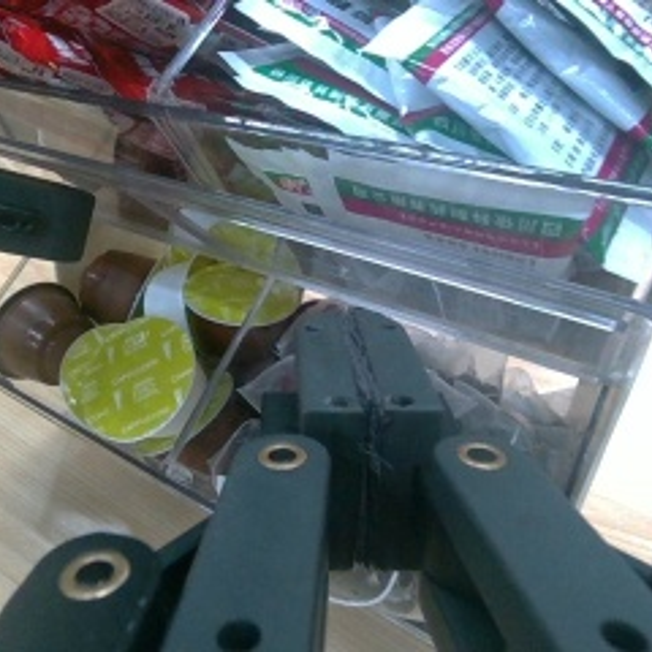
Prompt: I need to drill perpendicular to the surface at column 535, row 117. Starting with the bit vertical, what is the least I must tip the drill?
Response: 31 deg

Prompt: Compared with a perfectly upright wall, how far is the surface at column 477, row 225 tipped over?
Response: 21 deg

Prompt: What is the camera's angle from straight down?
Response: 51 deg

